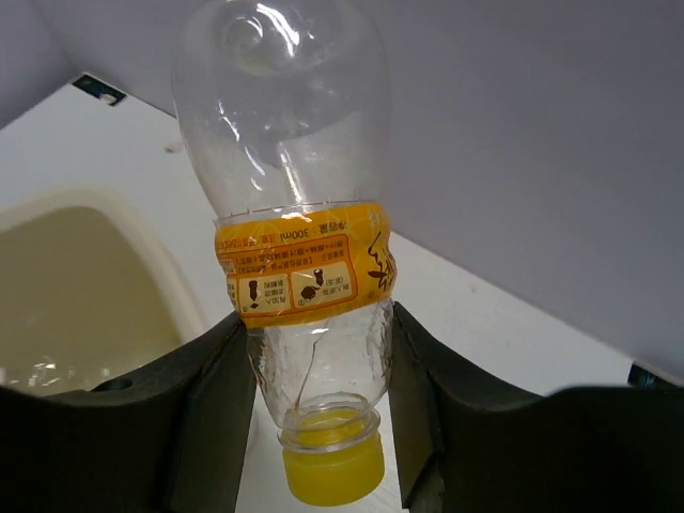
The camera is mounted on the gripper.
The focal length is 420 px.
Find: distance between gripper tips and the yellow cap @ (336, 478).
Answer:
56 millimeters
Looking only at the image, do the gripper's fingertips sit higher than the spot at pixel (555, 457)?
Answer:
yes
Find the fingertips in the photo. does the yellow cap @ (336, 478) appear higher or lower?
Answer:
lower
